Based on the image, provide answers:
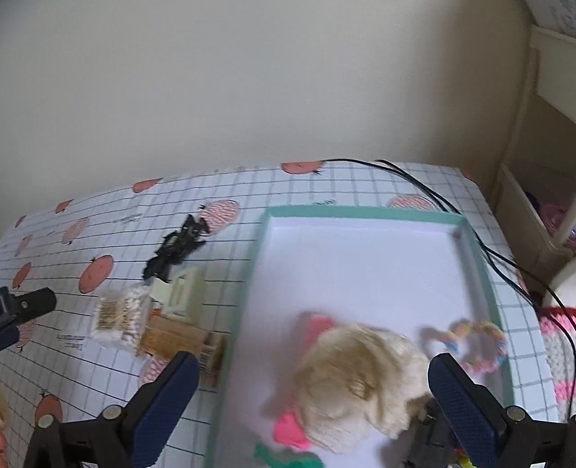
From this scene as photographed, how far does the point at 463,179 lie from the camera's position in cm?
36.5

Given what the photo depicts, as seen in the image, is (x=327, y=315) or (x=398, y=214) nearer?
(x=327, y=315)

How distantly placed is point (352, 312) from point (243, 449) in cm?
15.2

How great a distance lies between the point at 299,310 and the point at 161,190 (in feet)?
1.10

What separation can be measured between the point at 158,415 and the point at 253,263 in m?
0.22

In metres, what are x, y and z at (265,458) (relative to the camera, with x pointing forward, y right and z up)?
(0.153, -0.021, -0.161)

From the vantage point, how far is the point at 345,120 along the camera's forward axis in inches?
16.23

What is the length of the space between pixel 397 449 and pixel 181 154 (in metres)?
0.54

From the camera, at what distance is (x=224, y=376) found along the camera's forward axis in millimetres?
186

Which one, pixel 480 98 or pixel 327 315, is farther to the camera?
pixel 480 98

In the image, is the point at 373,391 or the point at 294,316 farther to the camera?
the point at 294,316

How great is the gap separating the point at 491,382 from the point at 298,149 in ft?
1.41

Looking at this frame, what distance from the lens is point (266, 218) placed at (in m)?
0.31

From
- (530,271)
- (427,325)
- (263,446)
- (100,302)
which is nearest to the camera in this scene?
(263,446)

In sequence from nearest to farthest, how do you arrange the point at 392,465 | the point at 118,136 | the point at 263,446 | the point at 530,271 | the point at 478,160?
the point at 392,465, the point at 263,446, the point at 530,271, the point at 478,160, the point at 118,136

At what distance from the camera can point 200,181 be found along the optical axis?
1.422 feet

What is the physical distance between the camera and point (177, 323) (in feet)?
0.75

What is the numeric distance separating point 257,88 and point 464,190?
34.8cm

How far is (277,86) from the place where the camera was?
38.8 cm

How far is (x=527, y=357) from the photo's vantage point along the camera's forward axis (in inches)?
6.70

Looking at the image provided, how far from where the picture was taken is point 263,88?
0.39 meters

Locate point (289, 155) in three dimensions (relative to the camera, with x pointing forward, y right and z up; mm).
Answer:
(468, 2, 137)

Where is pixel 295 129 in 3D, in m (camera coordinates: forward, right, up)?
(0.436, 0.009, 0.173)
